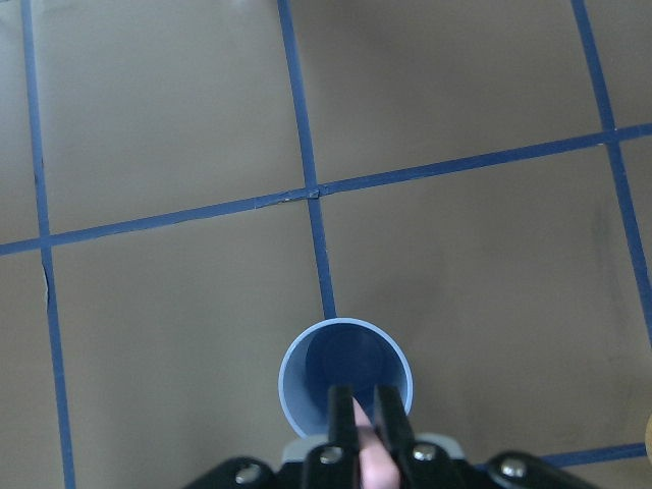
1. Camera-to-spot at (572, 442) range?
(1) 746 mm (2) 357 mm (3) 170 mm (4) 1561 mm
2
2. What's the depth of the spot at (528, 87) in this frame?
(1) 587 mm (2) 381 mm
2
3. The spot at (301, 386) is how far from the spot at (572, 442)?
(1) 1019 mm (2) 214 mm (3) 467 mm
2
